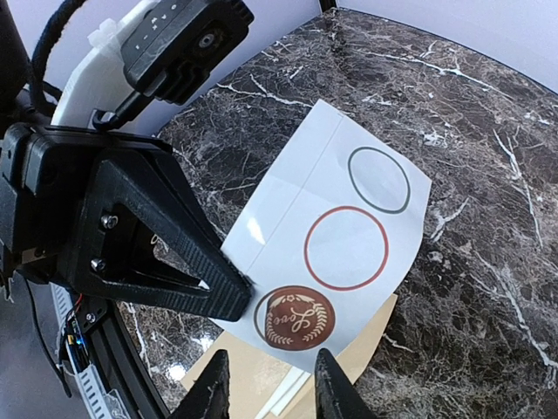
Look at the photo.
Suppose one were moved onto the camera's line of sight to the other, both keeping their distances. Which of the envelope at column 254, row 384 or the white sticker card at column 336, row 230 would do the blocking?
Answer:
the white sticker card
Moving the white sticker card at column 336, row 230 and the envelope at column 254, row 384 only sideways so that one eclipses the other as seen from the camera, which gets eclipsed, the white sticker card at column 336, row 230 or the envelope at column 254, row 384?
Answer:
the envelope
